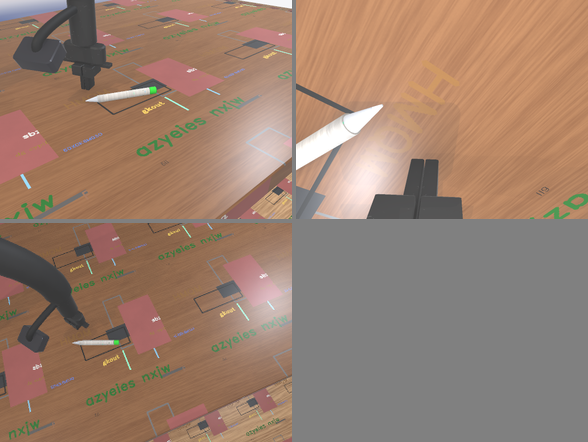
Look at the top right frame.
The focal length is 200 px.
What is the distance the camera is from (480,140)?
0.116 metres

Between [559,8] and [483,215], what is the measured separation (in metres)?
0.146

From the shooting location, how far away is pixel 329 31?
8.3cm

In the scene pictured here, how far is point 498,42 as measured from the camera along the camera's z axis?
0.089 meters

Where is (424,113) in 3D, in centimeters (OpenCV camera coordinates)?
(-0.9, 0.2, 10.5)

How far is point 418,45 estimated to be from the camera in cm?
8.8

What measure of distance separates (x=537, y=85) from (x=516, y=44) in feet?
0.084

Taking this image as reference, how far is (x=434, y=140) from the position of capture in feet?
0.376

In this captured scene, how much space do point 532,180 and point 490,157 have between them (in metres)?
0.040

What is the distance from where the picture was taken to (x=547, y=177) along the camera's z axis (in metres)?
0.136

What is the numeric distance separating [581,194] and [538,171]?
4.7 centimetres

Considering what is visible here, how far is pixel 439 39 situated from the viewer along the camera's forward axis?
87 mm

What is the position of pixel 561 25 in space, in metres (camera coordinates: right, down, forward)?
(0.053, -0.037, 0.087)

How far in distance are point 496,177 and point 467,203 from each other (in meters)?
0.032

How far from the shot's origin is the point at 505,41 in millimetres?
89

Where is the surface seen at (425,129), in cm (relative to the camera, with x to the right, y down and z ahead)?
(-0.9, 1.1, 11.0)

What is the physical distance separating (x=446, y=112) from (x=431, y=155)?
0.032 m

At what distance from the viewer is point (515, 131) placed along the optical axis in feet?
0.376
